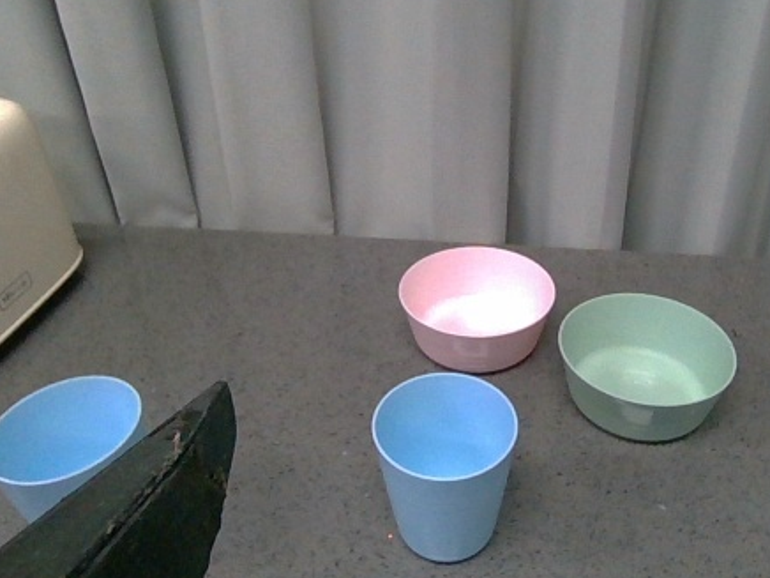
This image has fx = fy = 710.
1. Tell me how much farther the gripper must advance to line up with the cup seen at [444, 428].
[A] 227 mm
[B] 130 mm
A
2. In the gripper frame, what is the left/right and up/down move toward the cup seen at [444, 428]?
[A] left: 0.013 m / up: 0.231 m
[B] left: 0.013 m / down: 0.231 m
B
